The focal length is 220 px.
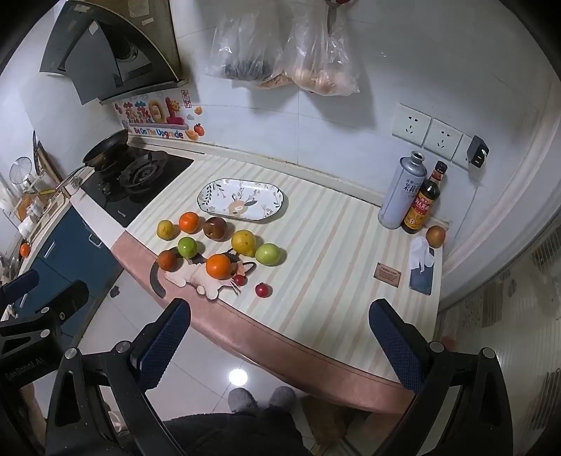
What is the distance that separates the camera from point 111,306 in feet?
4.054

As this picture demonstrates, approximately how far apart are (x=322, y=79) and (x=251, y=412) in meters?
1.328

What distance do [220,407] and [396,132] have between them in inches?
57.01

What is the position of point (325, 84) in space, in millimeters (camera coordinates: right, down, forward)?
(96, -320, 360)

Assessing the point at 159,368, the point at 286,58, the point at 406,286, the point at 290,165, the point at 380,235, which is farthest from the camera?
the point at 290,165

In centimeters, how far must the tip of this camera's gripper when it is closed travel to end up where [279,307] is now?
37.7

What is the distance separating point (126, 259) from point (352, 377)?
71.3 cm

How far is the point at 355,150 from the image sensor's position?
56.2 centimetres

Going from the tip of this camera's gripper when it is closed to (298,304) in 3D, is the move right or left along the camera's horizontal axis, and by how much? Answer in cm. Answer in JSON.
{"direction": "right", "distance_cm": 4.4}

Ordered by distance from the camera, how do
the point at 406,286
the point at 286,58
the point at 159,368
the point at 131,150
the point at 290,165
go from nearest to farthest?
the point at 159,368 < the point at 286,58 < the point at 406,286 < the point at 290,165 < the point at 131,150

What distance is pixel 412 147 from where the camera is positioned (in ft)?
1.498

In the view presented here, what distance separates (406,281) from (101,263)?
1.752 meters

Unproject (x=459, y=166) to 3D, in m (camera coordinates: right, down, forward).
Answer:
(0.478, -0.192, 0.403)

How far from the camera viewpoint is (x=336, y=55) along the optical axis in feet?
0.997

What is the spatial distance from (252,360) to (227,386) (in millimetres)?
831

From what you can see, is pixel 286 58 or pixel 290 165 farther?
pixel 290 165

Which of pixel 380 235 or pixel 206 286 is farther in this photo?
pixel 380 235

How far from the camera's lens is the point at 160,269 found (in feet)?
1.797

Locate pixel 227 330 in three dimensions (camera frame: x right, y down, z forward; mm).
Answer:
(-117, 211, 455)

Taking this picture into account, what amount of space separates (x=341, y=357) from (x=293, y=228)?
364 mm

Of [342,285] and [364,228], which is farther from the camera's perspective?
[364,228]

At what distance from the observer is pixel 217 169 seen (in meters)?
0.786

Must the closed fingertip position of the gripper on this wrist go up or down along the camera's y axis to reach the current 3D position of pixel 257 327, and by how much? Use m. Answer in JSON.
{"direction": "down", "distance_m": 0.164}

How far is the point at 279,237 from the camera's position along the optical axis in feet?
1.955

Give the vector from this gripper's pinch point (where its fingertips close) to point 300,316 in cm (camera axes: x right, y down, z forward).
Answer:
(4.8, 14.0, 34.2)

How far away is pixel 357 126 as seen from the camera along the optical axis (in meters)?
0.499

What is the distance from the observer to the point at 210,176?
76.4cm
